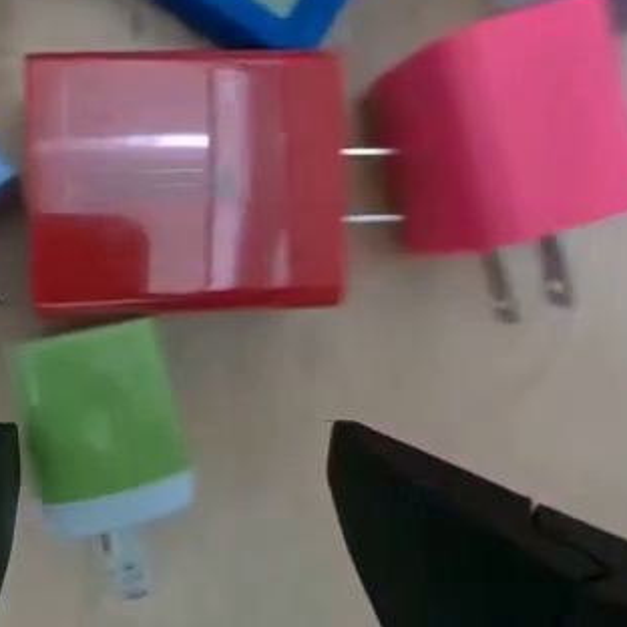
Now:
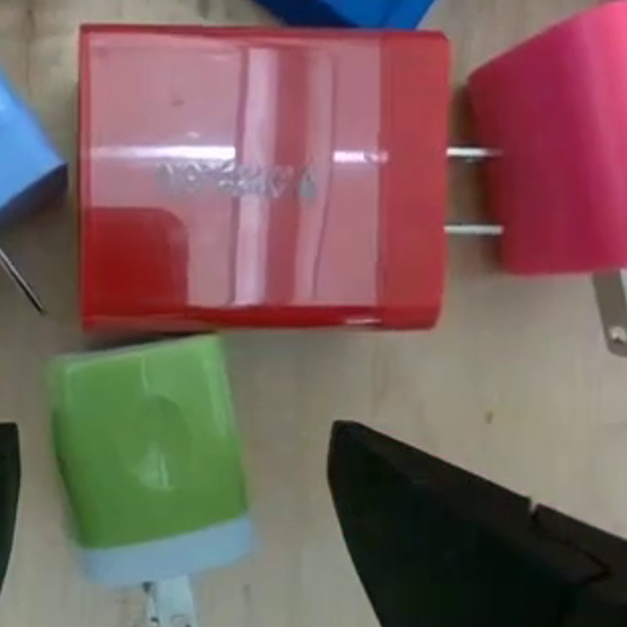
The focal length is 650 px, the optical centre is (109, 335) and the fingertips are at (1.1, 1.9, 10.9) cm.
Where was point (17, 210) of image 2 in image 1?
out of view
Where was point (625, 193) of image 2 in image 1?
[493, 185]
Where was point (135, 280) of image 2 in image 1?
[83, 274]
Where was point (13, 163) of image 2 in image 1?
out of view
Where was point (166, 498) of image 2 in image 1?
[116, 458]
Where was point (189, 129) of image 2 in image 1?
[126, 142]
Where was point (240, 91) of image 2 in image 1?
[167, 107]
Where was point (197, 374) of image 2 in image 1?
[139, 352]
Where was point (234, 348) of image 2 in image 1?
[167, 329]
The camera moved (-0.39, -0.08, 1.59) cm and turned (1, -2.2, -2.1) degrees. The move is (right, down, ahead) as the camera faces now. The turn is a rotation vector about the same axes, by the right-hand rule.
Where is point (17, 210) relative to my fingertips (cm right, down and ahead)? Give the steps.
Same point in image 1: out of view, so can't triangulate
Depth by eye ≈ 10.2 cm
Right of the camera = (x - centre x) · depth / focal length = (17 - 109) · 10.2 / 650 = -1.4 cm
Down from the camera = (y - centre y) · depth / focal length = (210 - 335) · 10.2 / 650 = -2.0 cm
From the fingertips = (right, down, depth) - fingertips = (-1.4, -2.0, 10.2) - (1.1, 1.9, 10.9) = (-2.5, -3.9, -0.7) cm
Between the fingers? no
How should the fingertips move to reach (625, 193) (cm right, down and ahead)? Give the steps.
Same point in image 1: (493, 185)
Lens distortion: small
With the camera's turn undone = (493, 185) rotated by (-1, 2.2, 2.1) degrees = (531, 208)
Disparity in x = 531 - 625 = -94 px
Pixels from centre = 531 - 109 = 422 px
Depth = (focal length · move right - pixels from centre · move ahead) / disparity = (650 · (-0.39) - 422 · 1.59) / (-94) = (-253.5 - 670.98) / (-94) = -924.48 / (-94) = 9.8 cm
Right of the camera = (x - centre x) · depth / focal length = (625 - 109) · 9.8 / 650 = 7.8 cm
Down from the camera = (y - centre y) · depth / focal length = (193 - 335) · 9.8 / 650 = -2.1 cm
From the fingertips = (right, down, depth) - fingertips = (7.8, -2.1, 9.8) - (1.1, 1.9, 10.9) = (6.7, -4.0, -1.1) cm
Between the fingers? no
